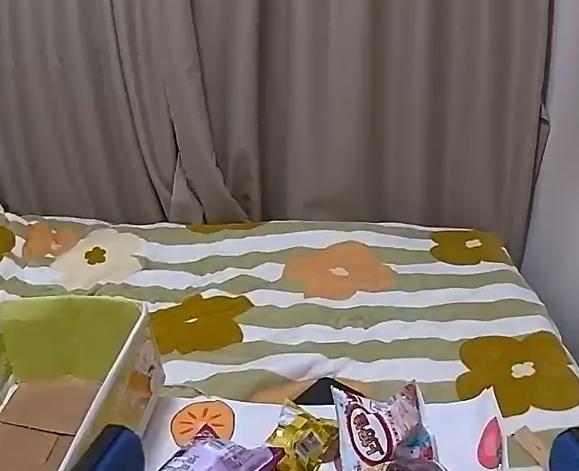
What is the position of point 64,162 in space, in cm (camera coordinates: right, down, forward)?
(-80.7, -27.6, 158.5)

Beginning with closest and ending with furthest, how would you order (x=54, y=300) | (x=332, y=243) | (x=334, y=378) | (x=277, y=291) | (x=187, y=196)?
1. (x=54, y=300)
2. (x=334, y=378)
3. (x=277, y=291)
4. (x=332, y=243)
5. (x=187, y=196)

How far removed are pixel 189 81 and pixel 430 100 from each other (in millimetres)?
764

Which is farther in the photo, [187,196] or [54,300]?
[187,196]

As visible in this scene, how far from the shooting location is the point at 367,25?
1350 mm

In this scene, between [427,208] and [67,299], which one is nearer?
[67,299]

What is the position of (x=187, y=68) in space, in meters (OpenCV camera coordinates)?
(-0.309, -0.501, 1.362)

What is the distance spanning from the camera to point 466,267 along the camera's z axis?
121.5cm

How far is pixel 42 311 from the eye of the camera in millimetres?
583

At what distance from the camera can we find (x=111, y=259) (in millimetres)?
1291

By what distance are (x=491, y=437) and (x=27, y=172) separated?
1724 mm

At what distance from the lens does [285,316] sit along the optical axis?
3.493ft

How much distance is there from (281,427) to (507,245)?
1394 mm

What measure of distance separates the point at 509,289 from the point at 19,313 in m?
1.05

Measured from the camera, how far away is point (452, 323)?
100.7 centimetres

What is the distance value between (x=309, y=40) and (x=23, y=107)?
3.296 ft

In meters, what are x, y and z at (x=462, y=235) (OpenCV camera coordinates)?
(0.520, -0.008, 1.390)

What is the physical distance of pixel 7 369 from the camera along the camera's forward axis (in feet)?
1.89

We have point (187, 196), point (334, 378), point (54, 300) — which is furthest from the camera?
point (187, 196)

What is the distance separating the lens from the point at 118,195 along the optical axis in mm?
1637

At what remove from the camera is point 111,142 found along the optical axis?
1.56m

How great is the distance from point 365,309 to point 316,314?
11.2 centimetres

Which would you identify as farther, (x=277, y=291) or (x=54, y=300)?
(x=277, y=291)
